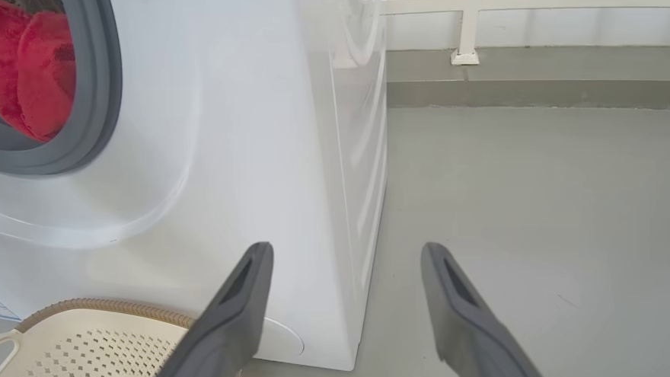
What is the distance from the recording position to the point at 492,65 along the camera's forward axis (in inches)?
43.17

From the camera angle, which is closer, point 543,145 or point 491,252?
point 491,252

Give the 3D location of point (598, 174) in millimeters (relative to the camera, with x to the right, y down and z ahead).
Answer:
(540, -28, 764)

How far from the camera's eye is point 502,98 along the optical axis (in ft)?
3.377

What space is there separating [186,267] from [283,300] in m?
0.104

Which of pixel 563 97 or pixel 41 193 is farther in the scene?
pixel 563 97

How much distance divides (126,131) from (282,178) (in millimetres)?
138

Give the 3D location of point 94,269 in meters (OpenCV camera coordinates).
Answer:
(-0.271, 0.091, 0.409)

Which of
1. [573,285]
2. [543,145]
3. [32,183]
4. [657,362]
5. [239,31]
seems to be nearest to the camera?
[239,31]

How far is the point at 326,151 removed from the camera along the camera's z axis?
26.9 centimetres

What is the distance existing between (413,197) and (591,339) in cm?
38.8

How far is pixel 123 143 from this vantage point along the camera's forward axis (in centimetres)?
31.3

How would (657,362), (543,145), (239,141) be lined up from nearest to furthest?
1. (239,141)
2. (657,362)
3. (543,145)

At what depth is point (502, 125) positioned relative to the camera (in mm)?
965

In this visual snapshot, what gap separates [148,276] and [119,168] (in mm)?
132

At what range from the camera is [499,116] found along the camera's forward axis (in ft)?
3.299

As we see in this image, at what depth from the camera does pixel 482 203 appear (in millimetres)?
731

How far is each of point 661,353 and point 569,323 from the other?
110 millimetres

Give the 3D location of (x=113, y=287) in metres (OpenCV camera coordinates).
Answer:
(-0.262, 0.117, 0.427)

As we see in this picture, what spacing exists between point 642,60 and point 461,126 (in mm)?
549

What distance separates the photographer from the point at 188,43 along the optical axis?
9.67 inches

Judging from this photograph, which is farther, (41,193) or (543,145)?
(543,145)

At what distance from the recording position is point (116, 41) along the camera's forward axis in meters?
0.259
